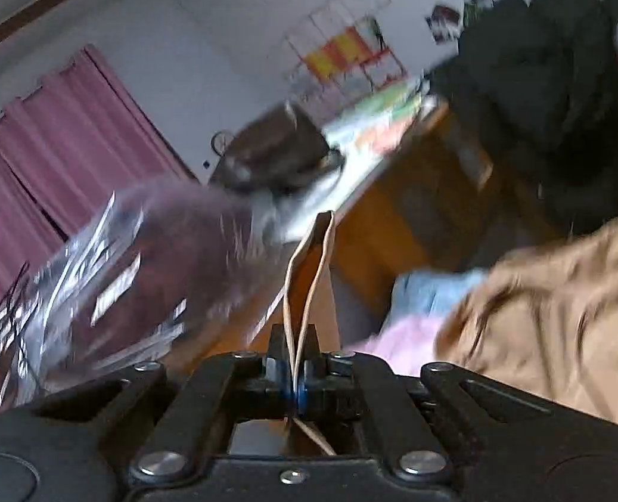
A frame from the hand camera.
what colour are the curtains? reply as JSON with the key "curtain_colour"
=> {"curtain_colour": "pink"}
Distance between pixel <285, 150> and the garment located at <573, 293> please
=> 0.466 meters.
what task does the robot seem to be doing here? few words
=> picking up or moving a thin brown item
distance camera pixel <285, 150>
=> 0.686 meters.
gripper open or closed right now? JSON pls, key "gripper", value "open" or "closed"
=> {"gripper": "closed"}
